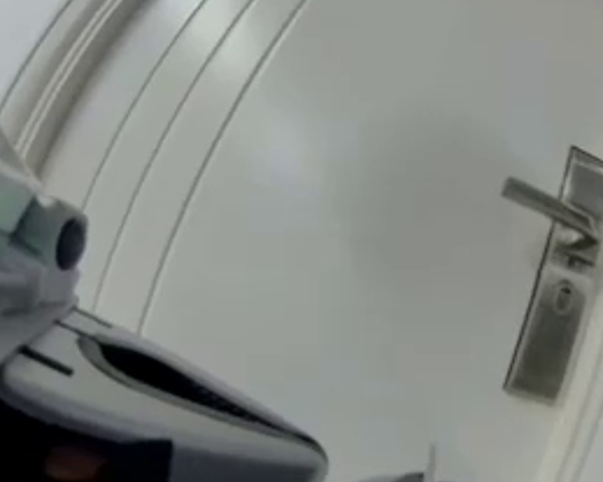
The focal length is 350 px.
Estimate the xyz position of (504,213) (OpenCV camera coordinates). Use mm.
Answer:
(233, -40, 370)

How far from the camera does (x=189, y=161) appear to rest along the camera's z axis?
46.4cm

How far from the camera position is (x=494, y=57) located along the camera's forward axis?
0.418m

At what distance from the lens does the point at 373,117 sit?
1.406 feet

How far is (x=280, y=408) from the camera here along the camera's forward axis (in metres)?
0.374

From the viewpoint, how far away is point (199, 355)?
0.406 m

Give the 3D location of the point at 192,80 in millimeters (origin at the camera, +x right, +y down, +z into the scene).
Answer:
(-157, -218, 497)

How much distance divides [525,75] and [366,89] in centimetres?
21.9

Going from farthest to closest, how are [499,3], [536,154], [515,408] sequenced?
[499,3]
[536,154]
[515,408]

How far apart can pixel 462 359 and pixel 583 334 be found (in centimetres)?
15.2

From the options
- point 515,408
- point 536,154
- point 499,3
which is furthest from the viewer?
point 499,3

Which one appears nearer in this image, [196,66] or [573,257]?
[573,257]

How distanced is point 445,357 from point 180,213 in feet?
1.168

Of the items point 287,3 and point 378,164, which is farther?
point 287,3

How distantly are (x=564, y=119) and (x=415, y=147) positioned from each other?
214 mm

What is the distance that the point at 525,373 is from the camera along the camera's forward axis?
31.5 centimetres

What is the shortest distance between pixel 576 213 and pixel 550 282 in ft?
0.298

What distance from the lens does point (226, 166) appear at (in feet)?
1.481

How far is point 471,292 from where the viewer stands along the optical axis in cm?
35.9

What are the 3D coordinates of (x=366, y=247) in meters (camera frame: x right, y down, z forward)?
(0.071, 0.007, 0.393)

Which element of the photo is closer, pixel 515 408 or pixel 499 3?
pixel 515 408

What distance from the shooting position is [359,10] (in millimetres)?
475

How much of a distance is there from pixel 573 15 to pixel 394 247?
0.490 metres
